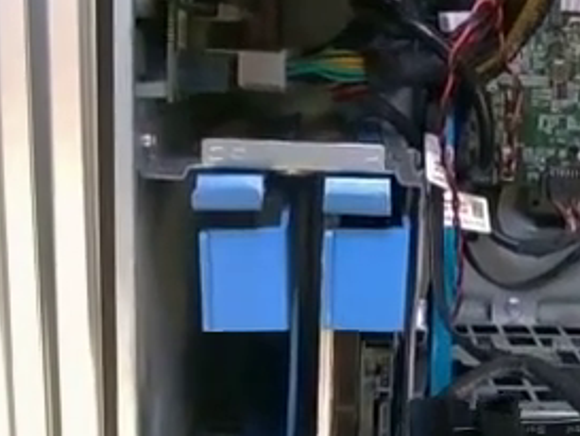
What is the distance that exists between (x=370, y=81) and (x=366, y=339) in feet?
0.324

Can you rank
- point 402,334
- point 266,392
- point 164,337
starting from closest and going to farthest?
point 402,334 → point 164,337 → point 266,392

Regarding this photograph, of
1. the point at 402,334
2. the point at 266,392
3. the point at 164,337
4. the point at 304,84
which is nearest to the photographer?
the point at 402,334

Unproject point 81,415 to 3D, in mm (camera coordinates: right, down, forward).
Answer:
(-89, 85, 381)

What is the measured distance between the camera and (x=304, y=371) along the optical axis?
250mm

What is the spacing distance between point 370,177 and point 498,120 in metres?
0.144

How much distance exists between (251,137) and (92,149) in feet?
0.514

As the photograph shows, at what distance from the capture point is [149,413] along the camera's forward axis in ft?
0.786

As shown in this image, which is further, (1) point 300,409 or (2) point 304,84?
(2) point 304,84

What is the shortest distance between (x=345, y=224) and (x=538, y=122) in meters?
0.154

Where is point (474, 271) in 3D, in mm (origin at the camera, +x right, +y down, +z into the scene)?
(80, 23, 358)

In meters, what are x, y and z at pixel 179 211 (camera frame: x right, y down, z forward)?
(-0.030, -0.002, 0.241)

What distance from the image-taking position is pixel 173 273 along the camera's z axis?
24.8 cm

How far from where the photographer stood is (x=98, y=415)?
380 millimetres

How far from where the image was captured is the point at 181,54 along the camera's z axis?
217 millimetres

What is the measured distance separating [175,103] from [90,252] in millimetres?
162

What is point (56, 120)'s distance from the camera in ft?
1.168

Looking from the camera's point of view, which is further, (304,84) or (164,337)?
(304,84)

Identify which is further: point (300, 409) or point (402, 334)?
point (300, 409)

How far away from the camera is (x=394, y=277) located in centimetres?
20.9

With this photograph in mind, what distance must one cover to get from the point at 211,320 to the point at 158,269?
25 millimetres

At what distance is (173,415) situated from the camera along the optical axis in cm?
27.3

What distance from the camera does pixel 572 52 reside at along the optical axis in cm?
32.3
